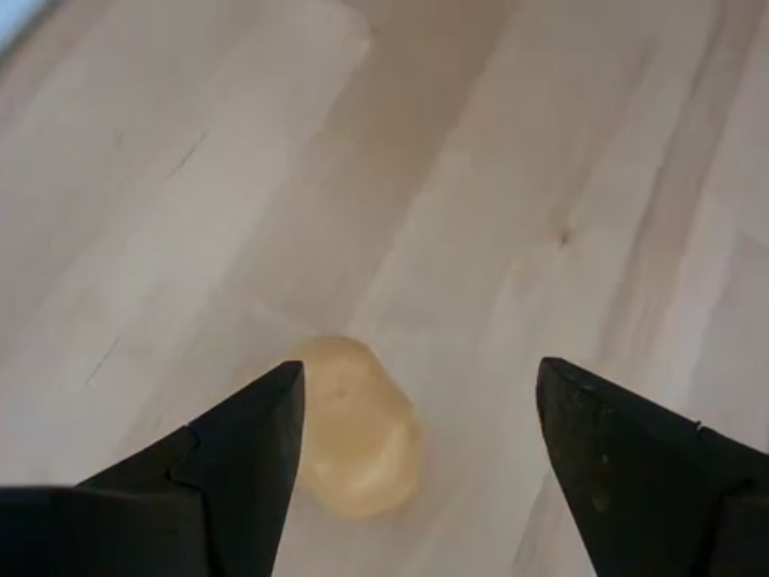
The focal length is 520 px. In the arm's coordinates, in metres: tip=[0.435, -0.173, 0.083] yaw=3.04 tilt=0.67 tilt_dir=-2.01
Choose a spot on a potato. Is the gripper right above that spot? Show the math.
Potato: pixel (356, 425)
Spot straight below the gripper: (357, 401)
Error right in the picture: about 0.000 m
Error up in the picture: about -0.007 m
Picture right, in the arm's axes = (cos(yaw), sin(yaw)) = (cos(3.04), sin(3.04)) = (-0.995, 0.101)
Picture up, in the arm's axes = (-sin(yaw), cos(yaw)) = (-0.101, -0.995)
Move = error right * picture right + error up * picture up = 0.000 * (-0.995, 0.101) + (-0.007) * (-0.101, -0.995) = (0.001, 0.007) m
Target = tip + move = (0.435, -0.173) + (0.001, 0.007) = (0.436, -0.166) m
Distance to move = sqrt(0.001^2 + 0.007^2) = 0.007 m
Lined up (within 0.02 m)? 0.007 < 0.02, so yes
